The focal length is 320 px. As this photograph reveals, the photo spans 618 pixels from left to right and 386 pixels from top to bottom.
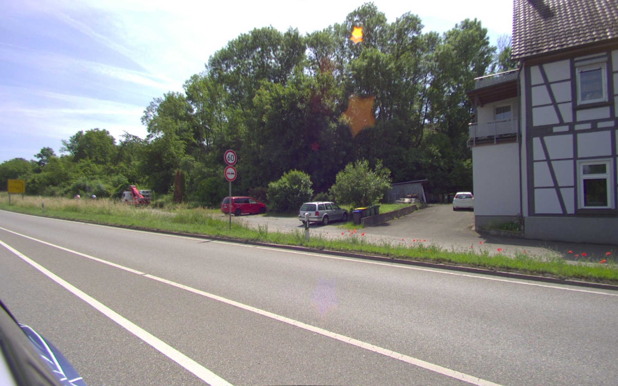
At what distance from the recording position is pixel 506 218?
1651 centimetres

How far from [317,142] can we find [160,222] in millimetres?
23393

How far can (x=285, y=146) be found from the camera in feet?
130

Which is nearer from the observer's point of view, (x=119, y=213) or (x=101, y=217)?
(x=101, y=217)

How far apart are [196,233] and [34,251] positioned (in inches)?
190

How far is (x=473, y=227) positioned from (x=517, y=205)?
2.58 metres

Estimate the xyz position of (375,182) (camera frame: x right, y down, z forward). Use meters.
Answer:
(5.05, -0.66, 22.77)

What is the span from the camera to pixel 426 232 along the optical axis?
1676cm

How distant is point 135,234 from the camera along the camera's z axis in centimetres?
1402

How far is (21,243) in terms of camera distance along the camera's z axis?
439 inches

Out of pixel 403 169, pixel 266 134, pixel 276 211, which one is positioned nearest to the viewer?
pixel 276 211

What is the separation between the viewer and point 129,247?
995 cm

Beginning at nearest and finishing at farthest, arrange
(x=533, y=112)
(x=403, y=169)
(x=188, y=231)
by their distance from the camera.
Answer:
(x=188, y=231) < (x=533, y=112) < (x=403, y=169)

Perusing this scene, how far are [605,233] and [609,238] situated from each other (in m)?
0.20

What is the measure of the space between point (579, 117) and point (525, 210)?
4289 millimetres

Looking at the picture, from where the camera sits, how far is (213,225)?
15.0m

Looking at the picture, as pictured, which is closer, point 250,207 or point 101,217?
point 101,217

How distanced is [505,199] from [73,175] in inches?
3319

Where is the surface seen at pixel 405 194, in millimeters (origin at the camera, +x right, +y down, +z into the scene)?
(10555, 297, 33418)

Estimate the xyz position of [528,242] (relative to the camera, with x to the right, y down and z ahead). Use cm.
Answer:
(938, 204, 1345)

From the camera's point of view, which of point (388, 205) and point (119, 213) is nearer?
point (119, 213)

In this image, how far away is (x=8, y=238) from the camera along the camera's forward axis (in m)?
12.6

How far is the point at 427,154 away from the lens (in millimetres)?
37708
